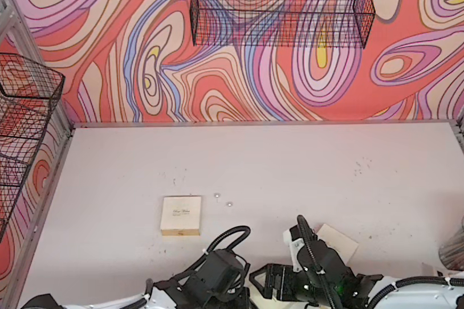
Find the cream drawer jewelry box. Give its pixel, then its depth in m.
(180, 215), 0.988 m
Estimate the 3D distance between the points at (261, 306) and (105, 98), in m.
0.72
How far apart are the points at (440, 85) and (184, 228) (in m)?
0.80
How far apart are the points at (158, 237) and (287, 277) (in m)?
0.35
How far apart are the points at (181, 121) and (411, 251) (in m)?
0.72
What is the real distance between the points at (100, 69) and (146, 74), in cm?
12.1
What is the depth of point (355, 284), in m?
0.72
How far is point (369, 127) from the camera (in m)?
1.24
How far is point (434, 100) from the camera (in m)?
1.22
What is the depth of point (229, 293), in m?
0.79
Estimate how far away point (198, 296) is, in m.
0.68
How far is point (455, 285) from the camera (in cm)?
52.9
